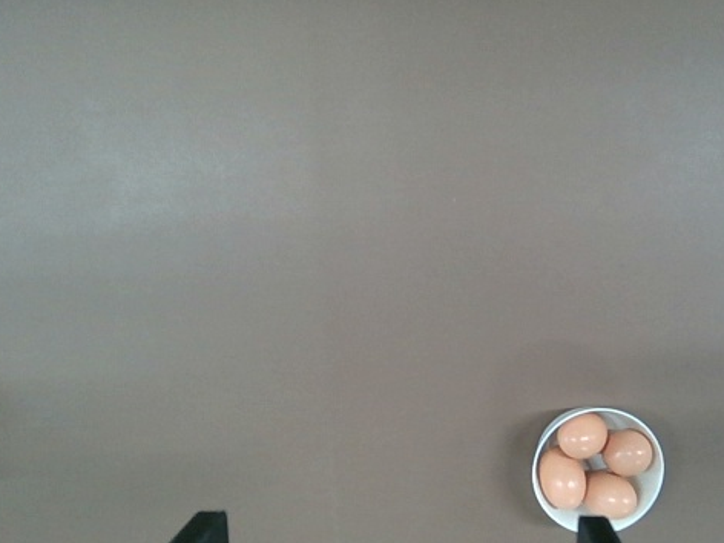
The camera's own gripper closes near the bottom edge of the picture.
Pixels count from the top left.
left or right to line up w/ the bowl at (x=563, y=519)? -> I'd say right.
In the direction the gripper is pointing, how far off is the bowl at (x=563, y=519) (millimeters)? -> The bowl at (x=563, y=519): 355 mm.
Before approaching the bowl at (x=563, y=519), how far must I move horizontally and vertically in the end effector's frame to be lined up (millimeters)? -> Shift 120 mm right and 171 mm down.
